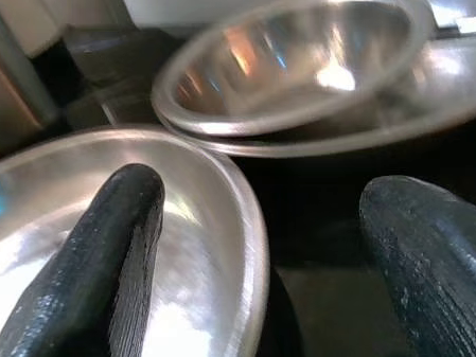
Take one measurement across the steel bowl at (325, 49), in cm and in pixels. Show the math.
True size ≈ 12.2 cm
Endpoints: (154, 107), (430, 15)
Size in pixels = √((430 - 154)² + (107 - 15)²) = 291 px
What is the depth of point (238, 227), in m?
0.137
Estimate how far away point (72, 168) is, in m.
0.207
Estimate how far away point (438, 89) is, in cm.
18.2
